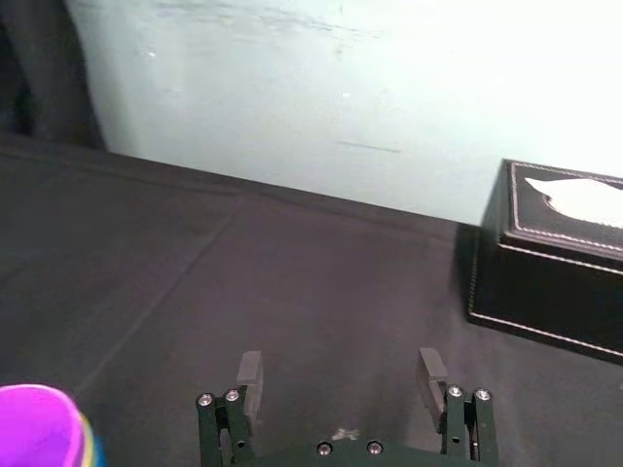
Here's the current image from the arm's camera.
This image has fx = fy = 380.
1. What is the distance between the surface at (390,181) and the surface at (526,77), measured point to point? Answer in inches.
10.6
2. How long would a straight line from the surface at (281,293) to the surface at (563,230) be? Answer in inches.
8.9
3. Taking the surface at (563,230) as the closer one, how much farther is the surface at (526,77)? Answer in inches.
11.1
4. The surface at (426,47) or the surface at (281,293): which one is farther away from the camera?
surface at (426,47)
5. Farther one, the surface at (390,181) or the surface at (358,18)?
surface at (390,181)
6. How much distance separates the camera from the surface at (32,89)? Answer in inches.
26.6
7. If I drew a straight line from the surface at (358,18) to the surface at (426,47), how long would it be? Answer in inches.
4.4
